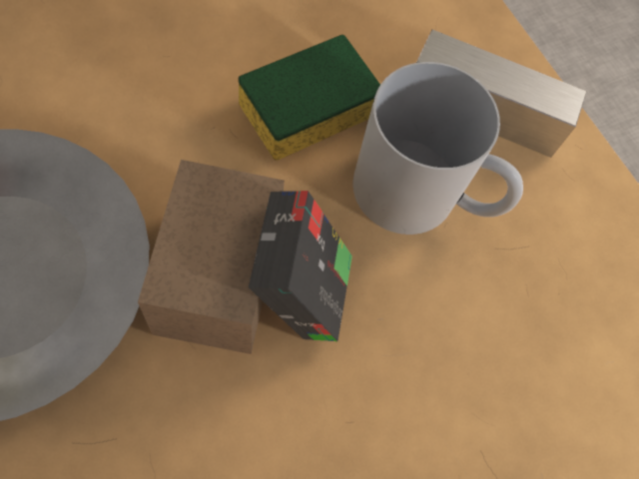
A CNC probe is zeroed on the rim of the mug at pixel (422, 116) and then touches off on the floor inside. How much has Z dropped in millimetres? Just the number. 92
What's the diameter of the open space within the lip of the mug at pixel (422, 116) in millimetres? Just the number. 79
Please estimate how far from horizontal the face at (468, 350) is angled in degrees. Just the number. 0
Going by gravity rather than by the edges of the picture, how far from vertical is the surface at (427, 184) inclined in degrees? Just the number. 0
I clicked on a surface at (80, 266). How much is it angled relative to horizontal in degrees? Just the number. 0
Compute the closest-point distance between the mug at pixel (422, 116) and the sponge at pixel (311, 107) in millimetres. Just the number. 24
